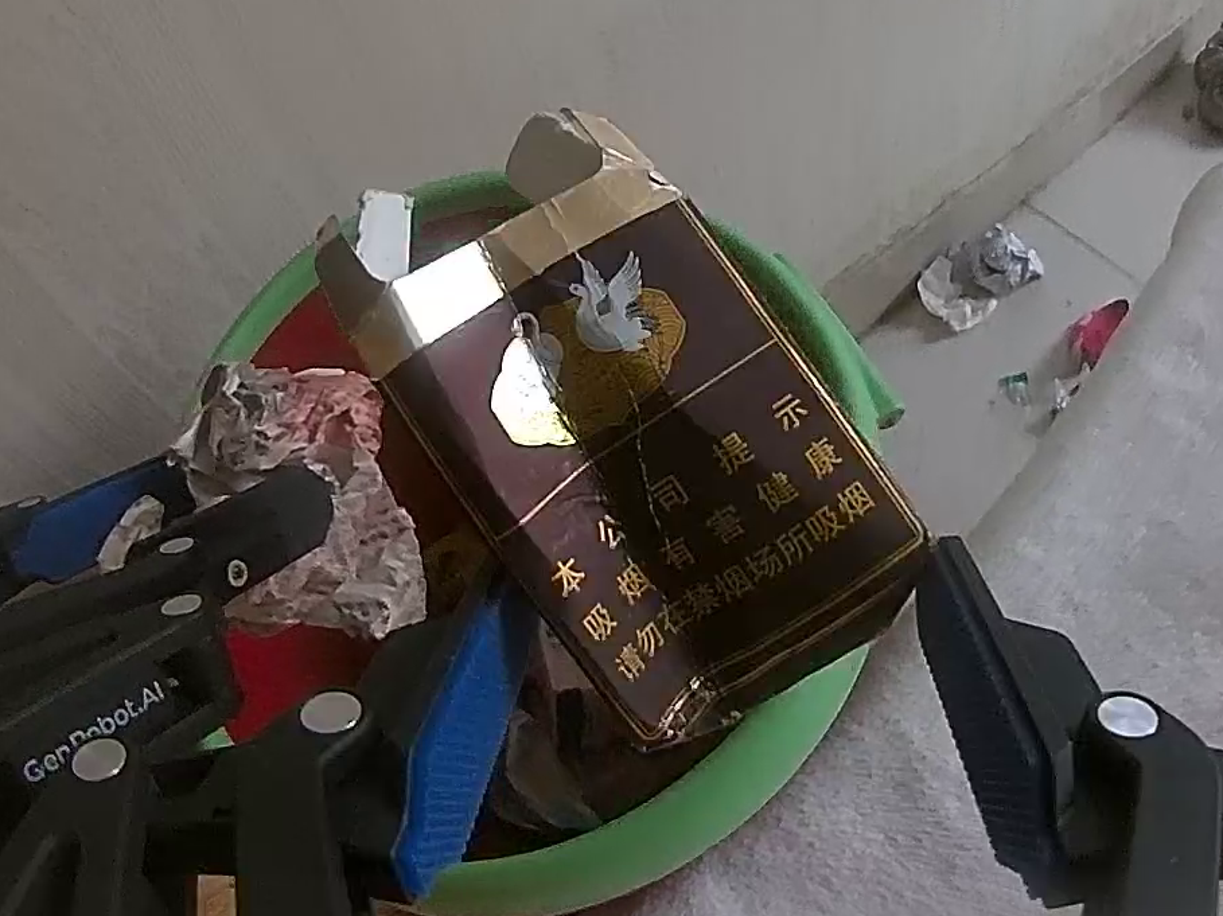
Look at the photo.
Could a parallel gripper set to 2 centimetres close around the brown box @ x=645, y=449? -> No
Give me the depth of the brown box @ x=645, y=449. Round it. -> 11 centimetres
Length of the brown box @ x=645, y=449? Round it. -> 7 centimetres
